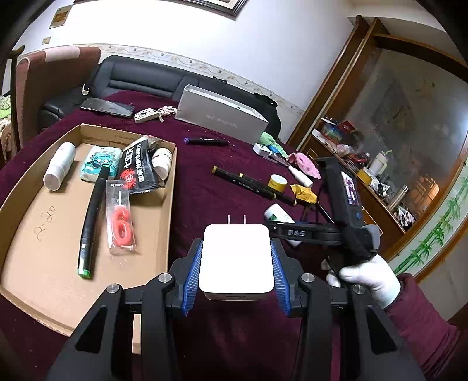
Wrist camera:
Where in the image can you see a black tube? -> (92, 211)
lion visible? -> no
